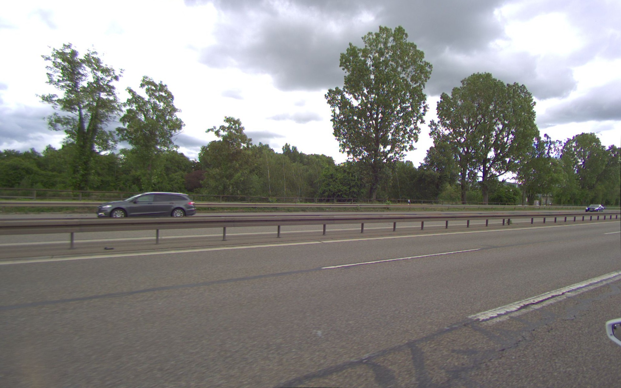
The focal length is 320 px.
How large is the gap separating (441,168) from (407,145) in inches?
475

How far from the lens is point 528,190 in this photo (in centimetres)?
7665

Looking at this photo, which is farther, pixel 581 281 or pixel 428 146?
pixel 428 146

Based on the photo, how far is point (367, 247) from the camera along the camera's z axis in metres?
8.98

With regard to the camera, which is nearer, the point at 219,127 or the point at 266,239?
the point at 266,239

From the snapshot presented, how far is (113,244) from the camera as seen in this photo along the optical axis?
8170 mm

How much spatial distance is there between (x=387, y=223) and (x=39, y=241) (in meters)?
13.9

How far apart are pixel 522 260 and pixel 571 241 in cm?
573

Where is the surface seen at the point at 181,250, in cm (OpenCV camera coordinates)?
(-319, 127, 773)

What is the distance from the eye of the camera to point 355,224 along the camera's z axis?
1557 cm

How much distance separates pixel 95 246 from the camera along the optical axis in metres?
7.89

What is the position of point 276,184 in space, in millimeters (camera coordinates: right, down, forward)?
(-4650, -1463, 40861)

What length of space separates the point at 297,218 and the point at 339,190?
1173 inches

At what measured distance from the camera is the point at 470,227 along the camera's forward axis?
54.6ft

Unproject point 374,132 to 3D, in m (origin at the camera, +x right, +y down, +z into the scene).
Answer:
(8.63, -8.67, 44.87)

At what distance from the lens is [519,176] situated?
7933cm

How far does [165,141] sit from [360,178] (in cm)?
2408

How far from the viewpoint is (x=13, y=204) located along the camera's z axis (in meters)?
19.6

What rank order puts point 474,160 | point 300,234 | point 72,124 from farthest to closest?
1. point 474,160
2. point 72,124
3. point 300,234

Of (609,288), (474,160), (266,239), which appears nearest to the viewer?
(609,288)

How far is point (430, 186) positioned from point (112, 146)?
45.9 meters

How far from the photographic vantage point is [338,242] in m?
9.88

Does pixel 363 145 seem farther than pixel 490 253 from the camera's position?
Yes
